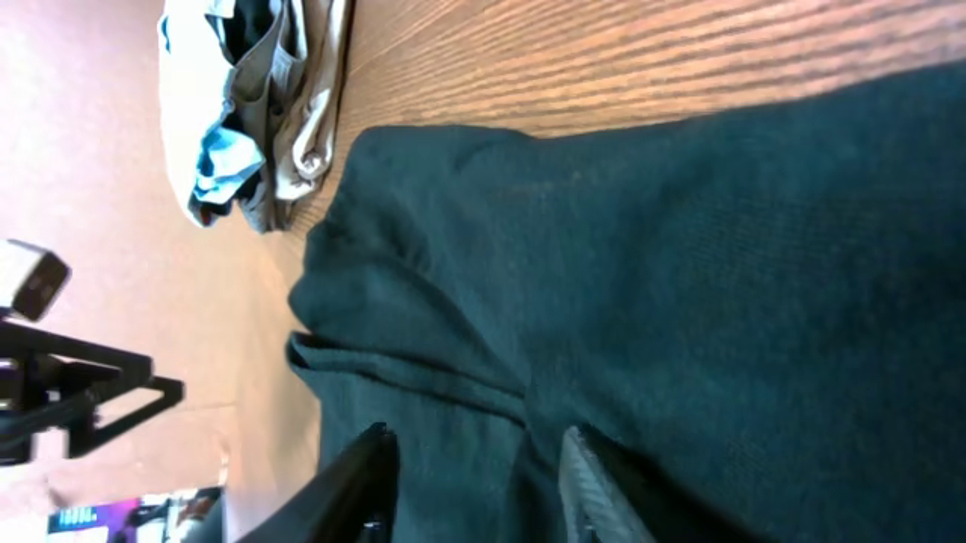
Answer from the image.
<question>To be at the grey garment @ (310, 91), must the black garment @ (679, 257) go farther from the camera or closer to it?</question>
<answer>farther</answer>
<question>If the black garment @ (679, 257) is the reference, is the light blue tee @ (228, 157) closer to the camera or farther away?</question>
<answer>farther</answer>
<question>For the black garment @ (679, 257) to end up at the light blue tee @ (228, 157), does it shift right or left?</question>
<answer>left</answer>
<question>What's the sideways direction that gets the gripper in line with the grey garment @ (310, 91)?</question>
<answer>left</answer>
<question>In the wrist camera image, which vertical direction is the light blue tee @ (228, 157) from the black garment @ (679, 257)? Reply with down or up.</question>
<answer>up</answer>
